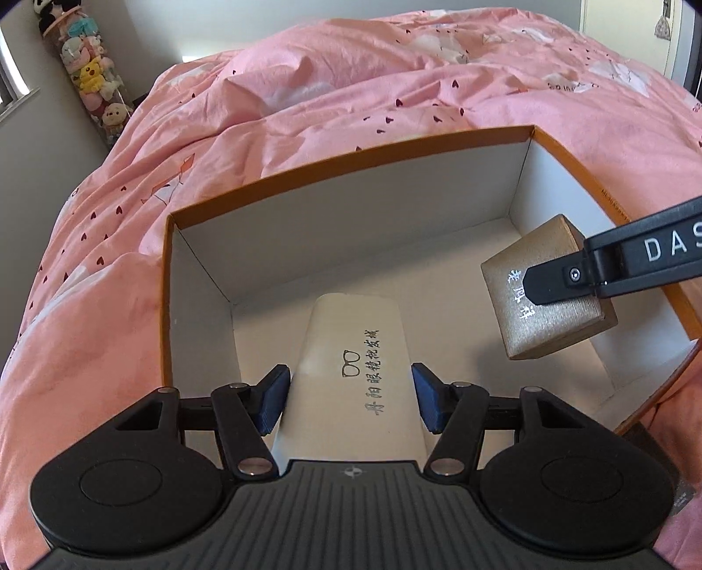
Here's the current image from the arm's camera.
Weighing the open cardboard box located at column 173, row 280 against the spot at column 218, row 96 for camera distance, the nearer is the open cardboard box located at column 173, row 280.
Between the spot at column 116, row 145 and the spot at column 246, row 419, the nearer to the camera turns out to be the spot at column 246, row 419.
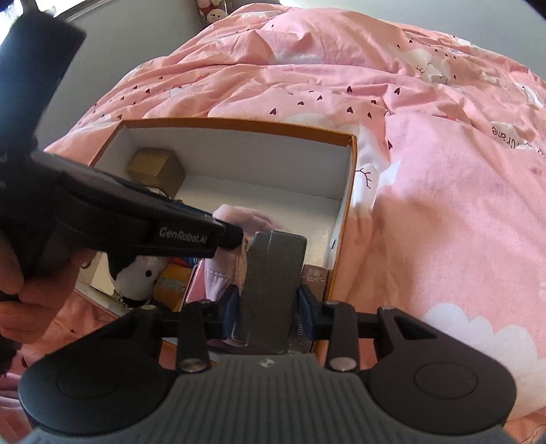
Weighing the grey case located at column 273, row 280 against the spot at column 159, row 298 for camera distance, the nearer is the grey case located at column 273, row 280.
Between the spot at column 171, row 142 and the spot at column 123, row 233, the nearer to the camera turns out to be the spot at column 123, row 233.
